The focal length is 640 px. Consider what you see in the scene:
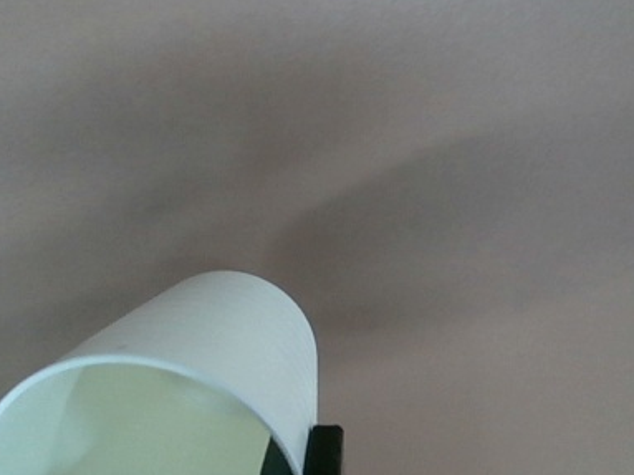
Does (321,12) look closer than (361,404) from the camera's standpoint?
Yes

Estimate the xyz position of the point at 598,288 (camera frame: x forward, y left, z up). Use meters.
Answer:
(0.252, -0.113, -0.021)

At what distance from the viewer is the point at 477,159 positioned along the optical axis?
9.31 inches

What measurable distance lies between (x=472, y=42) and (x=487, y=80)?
0.048 feet

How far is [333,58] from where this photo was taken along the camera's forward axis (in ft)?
0.742

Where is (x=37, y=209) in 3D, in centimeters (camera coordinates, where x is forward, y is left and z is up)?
(24.7, 10.6, 1.1)

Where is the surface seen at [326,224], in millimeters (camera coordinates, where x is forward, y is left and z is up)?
(246, -4, 5)

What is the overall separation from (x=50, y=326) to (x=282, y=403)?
15.2 centimetres

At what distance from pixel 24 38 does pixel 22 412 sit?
0.446 ft

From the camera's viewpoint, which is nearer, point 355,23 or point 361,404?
point 355,23

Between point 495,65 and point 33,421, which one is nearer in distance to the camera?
point 33,421

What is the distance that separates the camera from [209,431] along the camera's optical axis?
214 millimetres

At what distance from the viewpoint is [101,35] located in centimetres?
22.6

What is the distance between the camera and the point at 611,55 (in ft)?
0.731

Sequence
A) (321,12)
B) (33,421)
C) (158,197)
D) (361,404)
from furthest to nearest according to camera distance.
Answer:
(361,404)
(158,197)
(321,12)
(33,421)

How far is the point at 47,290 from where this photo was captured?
10.14 inches

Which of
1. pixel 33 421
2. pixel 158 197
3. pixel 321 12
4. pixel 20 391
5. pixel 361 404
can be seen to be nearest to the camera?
pixel 20 391

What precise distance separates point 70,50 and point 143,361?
0.458 feet

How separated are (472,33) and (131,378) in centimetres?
16.3

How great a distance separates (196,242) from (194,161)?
3.2 centimetres

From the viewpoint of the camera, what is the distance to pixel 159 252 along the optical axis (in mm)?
251

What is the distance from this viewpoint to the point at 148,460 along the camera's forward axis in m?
0.194

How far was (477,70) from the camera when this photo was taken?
0.226 metres
